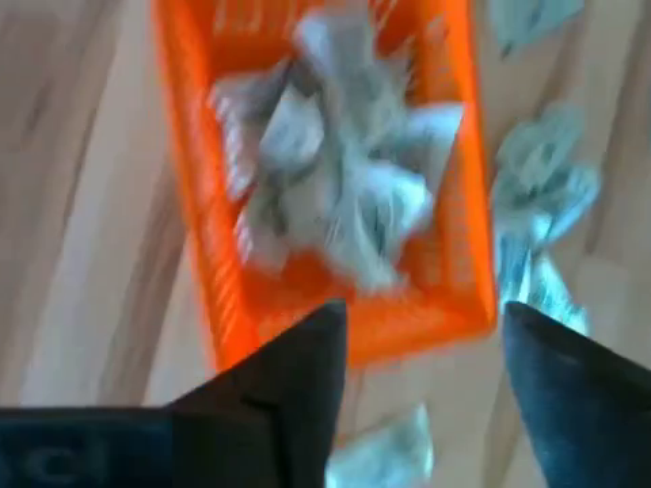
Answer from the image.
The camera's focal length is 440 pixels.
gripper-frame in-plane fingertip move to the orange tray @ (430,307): right: 7 mm; down: 40 mm
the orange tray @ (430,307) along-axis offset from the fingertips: 86 mm
